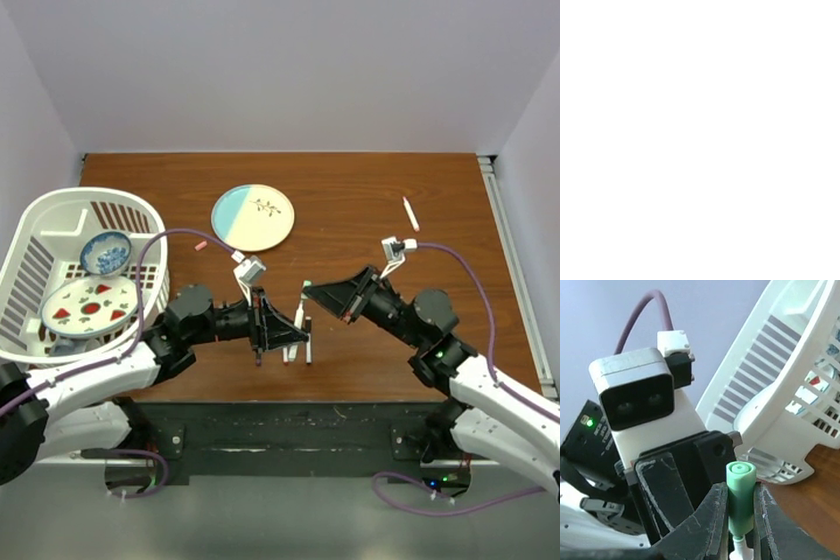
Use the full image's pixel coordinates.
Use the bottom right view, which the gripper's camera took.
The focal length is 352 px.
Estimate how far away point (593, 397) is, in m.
0.698
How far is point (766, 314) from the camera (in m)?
0.707
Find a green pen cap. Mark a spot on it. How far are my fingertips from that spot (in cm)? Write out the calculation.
Where the fingertips would meet: at (741, 491), depth ≈ 14.9 cm
Green pen cap: at (739, 489), depth ≈ 13.4 cm
Forward = object depth - fingertip depth = 13.4 - 14.9 = -1.5 cm
Right of the fingertips ≈ 0.0 cm
Down from the fingertips ≈ -0.3 cm
Total distance = √(forward² + right² + down²) = √((-1.5)² + 0.0² + (-0.3)²) = 1.5 cm
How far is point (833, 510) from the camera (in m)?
0.485
